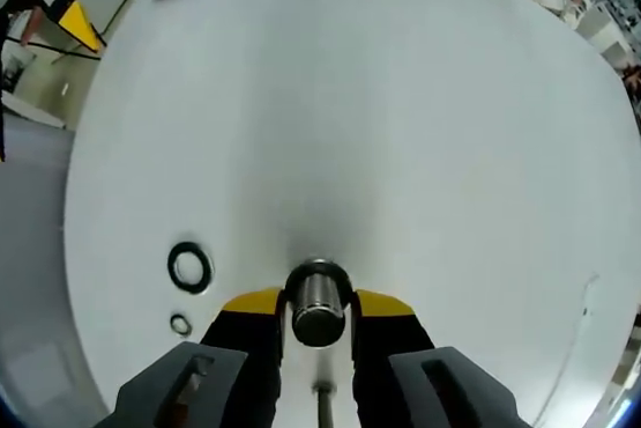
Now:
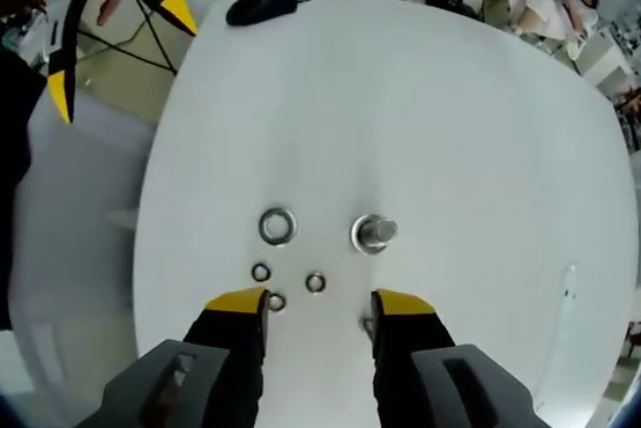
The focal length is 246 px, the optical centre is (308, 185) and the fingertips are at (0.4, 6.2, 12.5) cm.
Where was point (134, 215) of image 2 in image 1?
[65, 241]
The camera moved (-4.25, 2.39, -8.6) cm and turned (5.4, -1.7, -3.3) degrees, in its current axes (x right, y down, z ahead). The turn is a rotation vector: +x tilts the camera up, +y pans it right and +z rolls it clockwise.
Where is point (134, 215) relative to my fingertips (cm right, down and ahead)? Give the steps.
Match in image 1: (65, 241)
Lens distortion: too large to triangulate
Estimated depth ~ 24.8 cm
Right of the camera ~ -21.6 cm
Down from the camera ~ 3.7 cm
From the fingertips = (right, down, depth) - fingertips = (-21.6, 3.7, 24.8) - (0.4, 6.2, 12.5) = (-22.0, -2.5, 12.3) cm
Would the fingertips close on that exact spot? no
